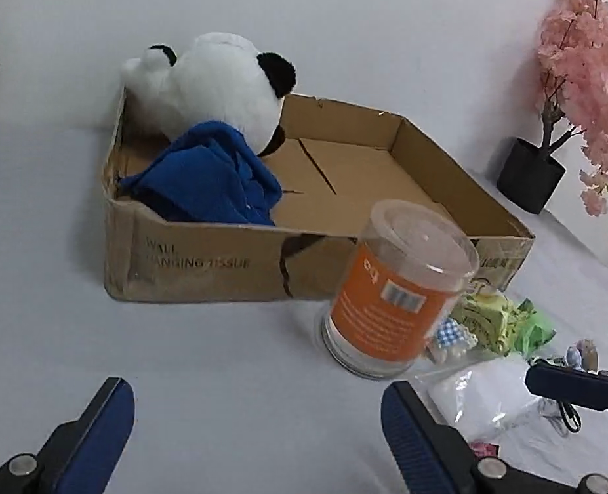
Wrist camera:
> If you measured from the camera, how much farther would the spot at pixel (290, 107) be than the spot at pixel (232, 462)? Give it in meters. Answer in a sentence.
The distance from the camera to the spot at pixel (290, 107) minus the distance to the spot at pixel (232, 462) comes out to 0.359m.
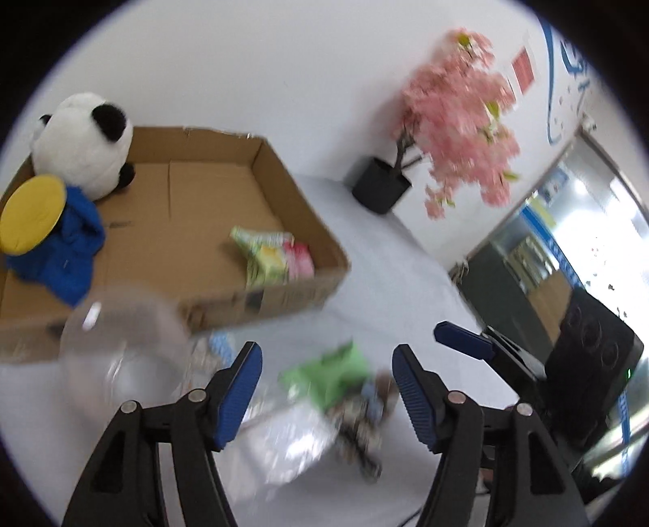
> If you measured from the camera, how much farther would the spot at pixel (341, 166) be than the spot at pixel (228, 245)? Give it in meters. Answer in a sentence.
The distance from the camera to the spot at pixel (341, 166) minus the distance to the spot at pixel (228, 245) comes out to 0.267m.
